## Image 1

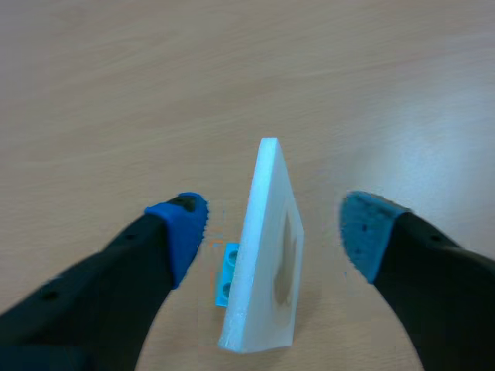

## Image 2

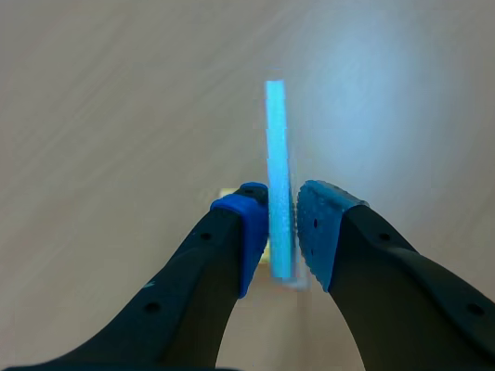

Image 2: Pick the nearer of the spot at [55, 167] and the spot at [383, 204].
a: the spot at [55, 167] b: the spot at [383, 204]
b

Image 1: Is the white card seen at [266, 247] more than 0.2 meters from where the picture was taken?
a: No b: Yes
a

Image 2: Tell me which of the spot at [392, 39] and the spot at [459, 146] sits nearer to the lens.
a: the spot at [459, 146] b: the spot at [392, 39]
a

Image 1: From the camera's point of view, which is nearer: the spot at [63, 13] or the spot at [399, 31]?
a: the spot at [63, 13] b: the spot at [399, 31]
b

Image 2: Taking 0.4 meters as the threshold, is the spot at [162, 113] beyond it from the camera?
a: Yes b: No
b

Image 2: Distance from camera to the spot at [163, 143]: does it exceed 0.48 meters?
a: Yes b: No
b

